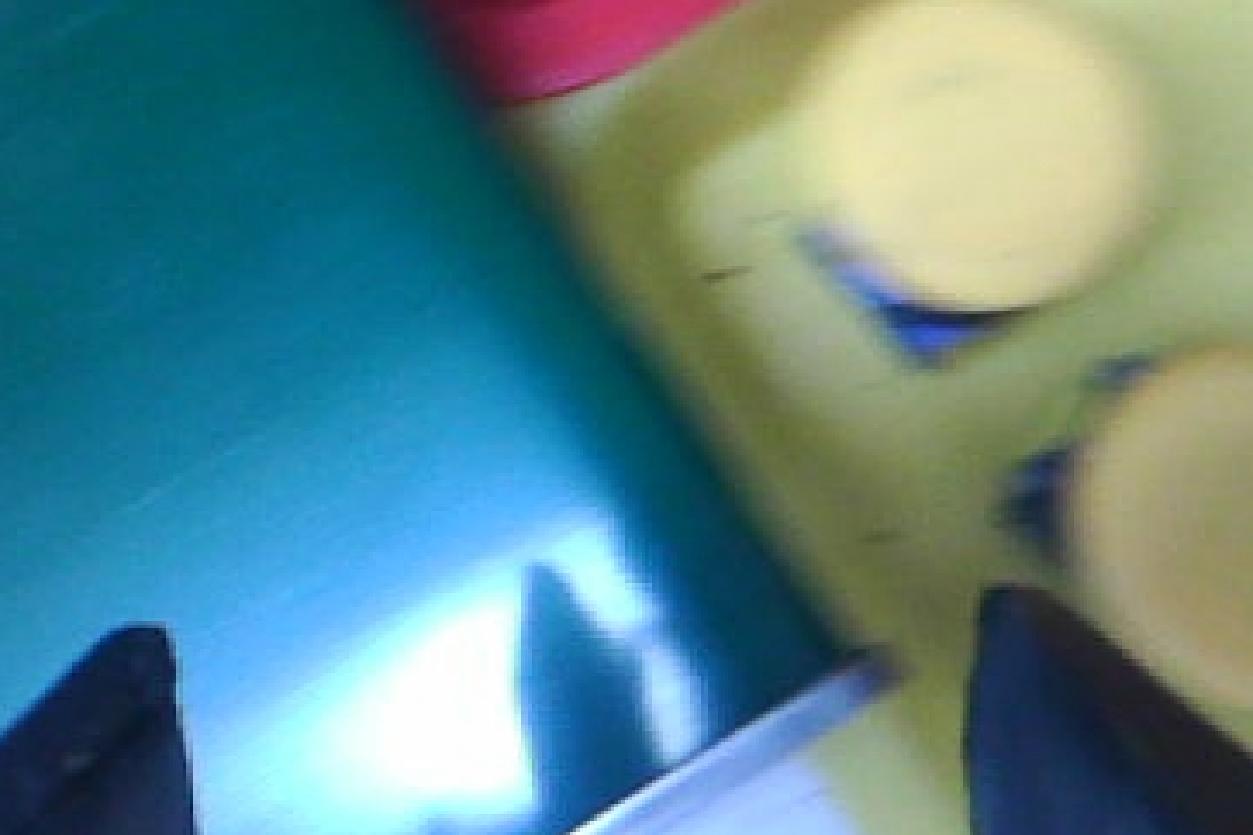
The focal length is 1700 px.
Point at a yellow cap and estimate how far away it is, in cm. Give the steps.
Location: (971, 136)
Edge pixels: (802, 148), (1151, 148)
Size in the image = 1151 − 802 = 349 px
Real size ≈ 3.8 cm
Depth = focal length × real size ÷ size in the image = 1700 × 3.8 ÷ 349 = 18.5 cm
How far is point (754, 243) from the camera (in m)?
0.272
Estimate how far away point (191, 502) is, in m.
0.208
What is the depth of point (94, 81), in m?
0.218
